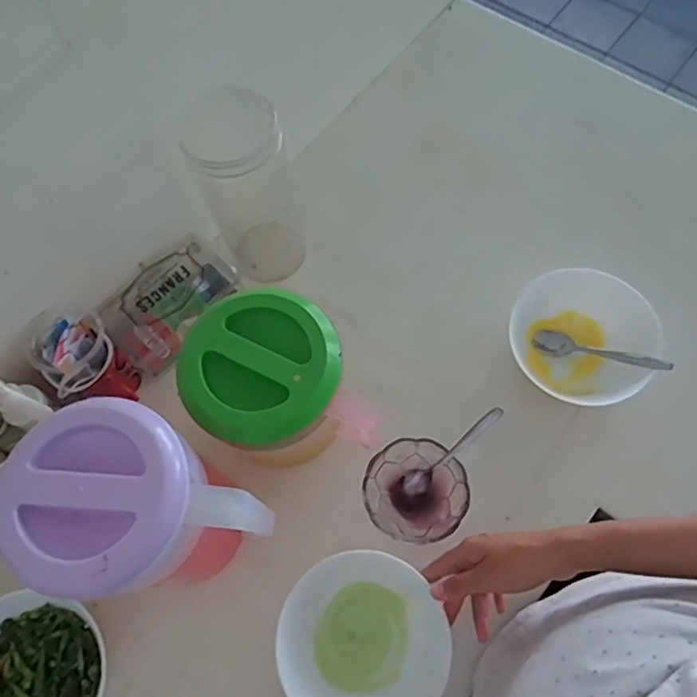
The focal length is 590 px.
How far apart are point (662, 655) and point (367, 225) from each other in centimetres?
50.4

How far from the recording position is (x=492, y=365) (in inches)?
25.00

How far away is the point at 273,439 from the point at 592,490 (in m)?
0.32

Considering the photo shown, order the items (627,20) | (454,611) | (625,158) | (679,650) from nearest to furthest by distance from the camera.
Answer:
(679,650) → (454,611) → (625,158) → (627,20)

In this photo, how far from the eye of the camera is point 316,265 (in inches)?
26.55

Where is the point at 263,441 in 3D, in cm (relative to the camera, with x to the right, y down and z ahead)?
(-7.0, 7.6, 48.3)

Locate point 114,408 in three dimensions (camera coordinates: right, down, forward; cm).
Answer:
(-15.8, 4.1, 39.8)

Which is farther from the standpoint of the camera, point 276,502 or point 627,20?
point 627,20

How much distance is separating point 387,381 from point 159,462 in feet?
1.01

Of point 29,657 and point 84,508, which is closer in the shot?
point 84,508

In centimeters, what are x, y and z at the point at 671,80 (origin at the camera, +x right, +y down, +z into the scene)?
(94.1, -78.3, 172.0)

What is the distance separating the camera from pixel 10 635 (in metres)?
0.54

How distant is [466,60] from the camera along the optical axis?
0.82 metres

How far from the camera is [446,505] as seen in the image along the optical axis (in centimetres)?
56.2

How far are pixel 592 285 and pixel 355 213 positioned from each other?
0.28 m

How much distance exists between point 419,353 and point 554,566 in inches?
10.55

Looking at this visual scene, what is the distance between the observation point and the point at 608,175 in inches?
31.02

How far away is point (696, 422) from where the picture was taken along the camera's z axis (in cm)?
93.0

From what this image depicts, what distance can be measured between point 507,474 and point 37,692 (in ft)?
1.53

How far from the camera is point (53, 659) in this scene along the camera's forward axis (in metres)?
0.52

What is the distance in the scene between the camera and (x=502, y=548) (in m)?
0.47

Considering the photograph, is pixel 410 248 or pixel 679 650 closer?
pixel 679 650

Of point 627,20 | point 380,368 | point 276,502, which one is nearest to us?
point 276,502
